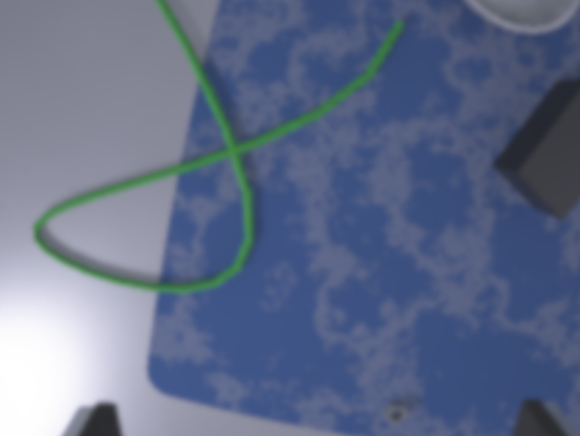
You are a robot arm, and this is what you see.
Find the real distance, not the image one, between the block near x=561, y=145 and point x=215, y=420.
268 mm
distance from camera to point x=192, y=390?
291 mm
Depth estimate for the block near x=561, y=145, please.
221 mm
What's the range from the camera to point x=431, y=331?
281 mm
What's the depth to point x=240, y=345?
284 mm
